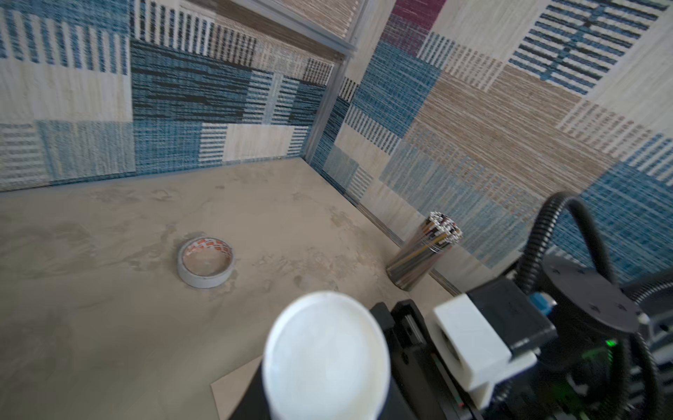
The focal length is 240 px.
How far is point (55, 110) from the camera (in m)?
0.39
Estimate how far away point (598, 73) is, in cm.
45.8
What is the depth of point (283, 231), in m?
0.57
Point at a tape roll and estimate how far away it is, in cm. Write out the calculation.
Location: (206, 258)
Edges: (206, 236), (206, 288)
Size in pixels = 288 - 236 = 52 px
Physical size ≈ 9.4 cm
Depth = focal length × physical size / size in pixels = 240 × 9.4 / 52 = 43.4 cm
